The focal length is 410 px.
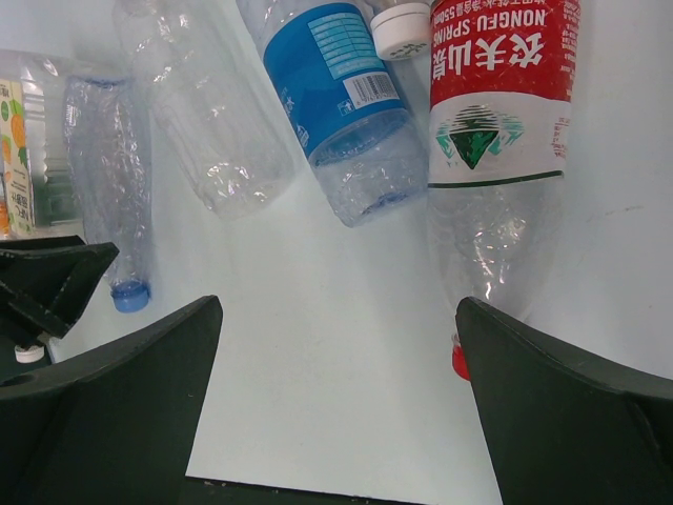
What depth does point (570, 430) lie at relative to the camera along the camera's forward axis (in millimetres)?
75

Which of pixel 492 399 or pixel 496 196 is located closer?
pixel 492 399

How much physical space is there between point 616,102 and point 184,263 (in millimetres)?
352

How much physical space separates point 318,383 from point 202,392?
0.21 meters

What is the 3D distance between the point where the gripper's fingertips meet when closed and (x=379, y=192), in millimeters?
85

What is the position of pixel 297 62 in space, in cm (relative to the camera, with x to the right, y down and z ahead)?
(-2.3, -10.0, 21.3)

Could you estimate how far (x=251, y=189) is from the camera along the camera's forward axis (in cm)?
29.8

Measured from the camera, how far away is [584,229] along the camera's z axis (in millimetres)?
212

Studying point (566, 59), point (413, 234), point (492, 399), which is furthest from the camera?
point (413, 234)

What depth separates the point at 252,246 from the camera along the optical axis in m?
0.34

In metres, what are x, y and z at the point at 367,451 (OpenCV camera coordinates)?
(0.020, 0.153, 0.318)

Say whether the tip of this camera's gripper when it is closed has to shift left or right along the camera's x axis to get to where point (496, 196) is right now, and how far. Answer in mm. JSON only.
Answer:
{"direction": "right", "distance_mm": 68}

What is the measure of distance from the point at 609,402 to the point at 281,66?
8.38 inches

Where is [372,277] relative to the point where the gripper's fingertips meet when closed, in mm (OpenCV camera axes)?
(23, -2, 137)

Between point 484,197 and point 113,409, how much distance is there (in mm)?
155

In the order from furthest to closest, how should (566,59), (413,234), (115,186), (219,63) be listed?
(115,186) → (219,63) → (413,234) → (566,59)

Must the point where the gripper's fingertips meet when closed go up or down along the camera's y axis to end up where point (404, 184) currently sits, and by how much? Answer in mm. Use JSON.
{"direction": "up", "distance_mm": 53}

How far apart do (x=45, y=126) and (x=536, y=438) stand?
1.357ft

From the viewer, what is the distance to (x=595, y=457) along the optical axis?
0.07 m

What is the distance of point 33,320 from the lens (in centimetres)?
28.6

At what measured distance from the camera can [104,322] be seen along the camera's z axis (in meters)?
0.49

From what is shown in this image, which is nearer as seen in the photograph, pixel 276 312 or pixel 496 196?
pixel 496 196

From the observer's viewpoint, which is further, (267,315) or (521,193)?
(267,315)

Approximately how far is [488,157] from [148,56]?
270 millimetres

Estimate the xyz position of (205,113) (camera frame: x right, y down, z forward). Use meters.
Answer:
(-0.100, -0.105, 0.301)

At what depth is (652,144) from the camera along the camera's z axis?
0.625 ft

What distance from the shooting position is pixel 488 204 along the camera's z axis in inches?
7.04
